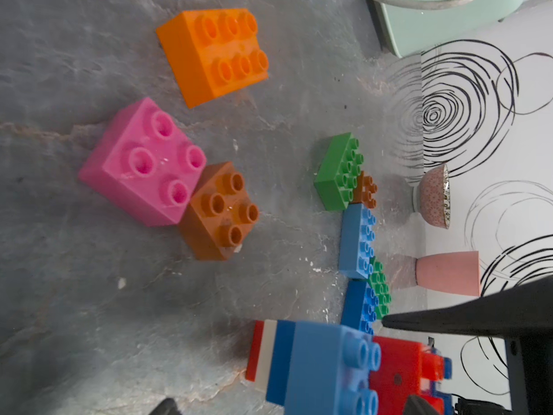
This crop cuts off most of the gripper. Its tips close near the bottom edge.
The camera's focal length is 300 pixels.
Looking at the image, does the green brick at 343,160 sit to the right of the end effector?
yes
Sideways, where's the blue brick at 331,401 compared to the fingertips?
right by 14 mm
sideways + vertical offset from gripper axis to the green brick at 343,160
right by 45 mm; up by 25 mm
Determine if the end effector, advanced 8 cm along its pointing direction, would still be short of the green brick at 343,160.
yes
